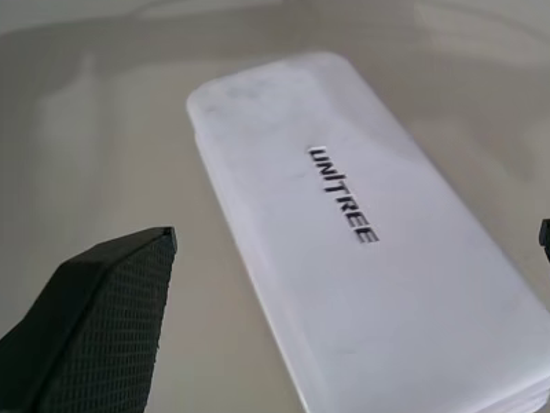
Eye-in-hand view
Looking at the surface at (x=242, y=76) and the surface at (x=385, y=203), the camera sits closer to the surface at (x=385, y=203).
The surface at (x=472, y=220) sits 0.211 metres from the camera.
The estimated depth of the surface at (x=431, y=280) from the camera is 0.195 metres.
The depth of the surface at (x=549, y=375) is 0.167 metres.
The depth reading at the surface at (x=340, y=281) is 0.201 metres.
